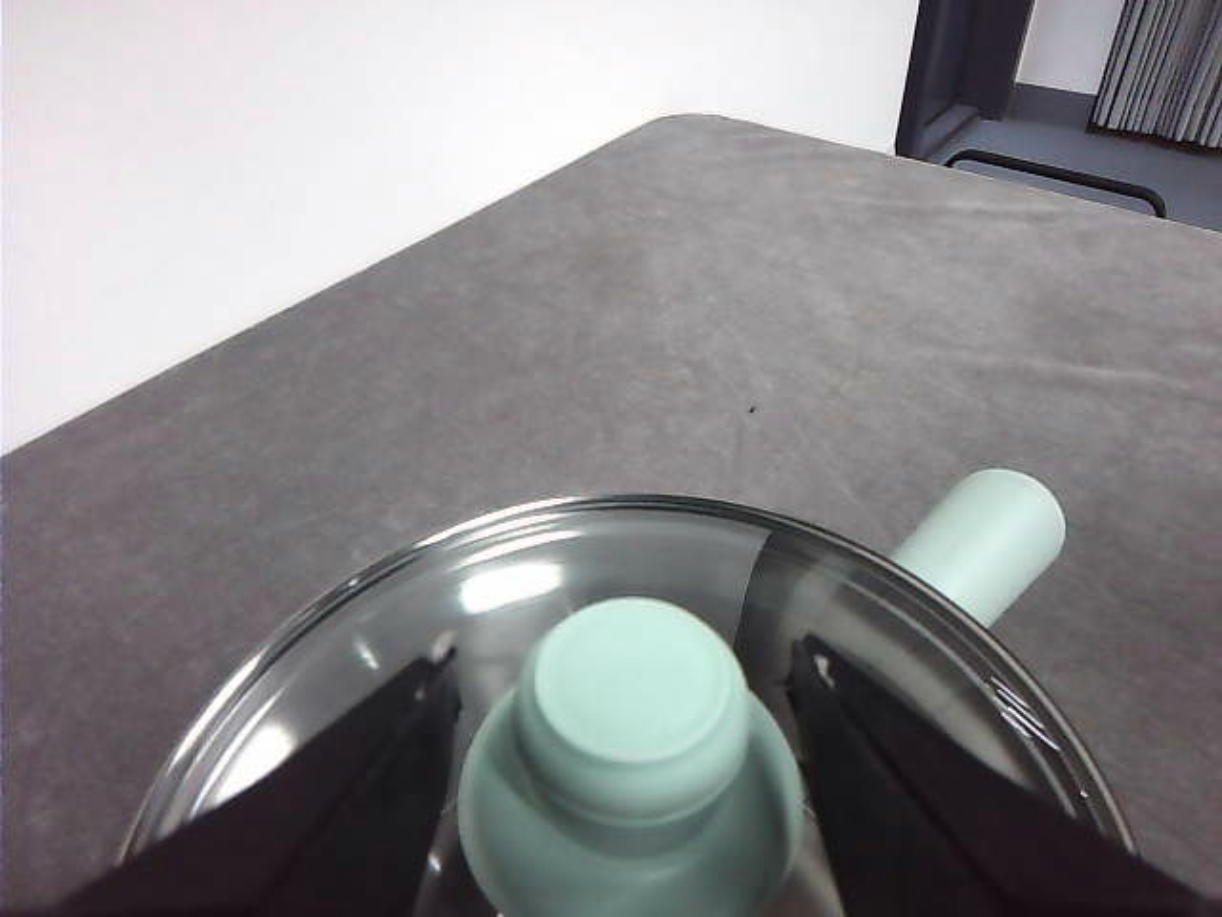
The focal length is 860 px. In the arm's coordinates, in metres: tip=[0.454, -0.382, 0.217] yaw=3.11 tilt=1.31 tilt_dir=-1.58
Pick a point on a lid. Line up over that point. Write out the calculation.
Lid: at (770, 581)
Spot straight below the gripper: (632, 667)
Error right in the picture ≈ 0.027 m
Error up in the picture ≈ 0.052 m
Picture right, in the arm's axes = (cos(yaw), sin(yaw)) = (cos(3.11), sin(3.11)) = (-1.000, 0.032)
Picture up, in the arm's axes = (-sin(yaw), cos(yaw)) = (-0.032, -1.000)
Move = error right × picture right + error up × picture up = 0.027 × (-1.000, 0.032) + 0.052 × (-0.032, -1.000) = (-0.029, -0.051) m
Target = tip + move = (0.454, -0.382) + (-0.029, -0.051) = (0.425, -0.433) m
Length of the move = √((-0.029)² + (-0.051)²) = 0.059 m
Lined up before the move (within 0.02 m)? 0.059 ≥ 0.02, so no
